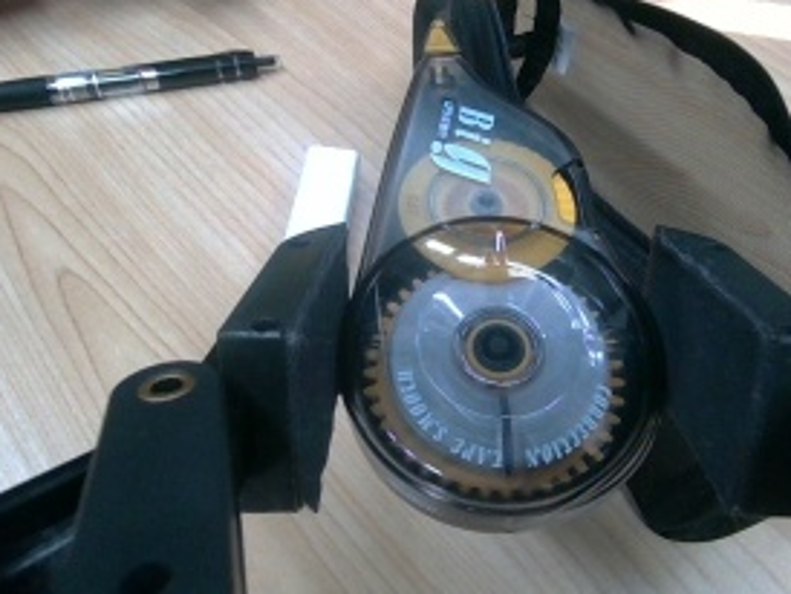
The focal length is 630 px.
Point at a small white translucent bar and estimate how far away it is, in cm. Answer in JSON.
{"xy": [327, 177], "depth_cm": 22.7}
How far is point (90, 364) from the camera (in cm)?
19.5
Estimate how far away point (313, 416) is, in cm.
7.9
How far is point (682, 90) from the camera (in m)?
0.225
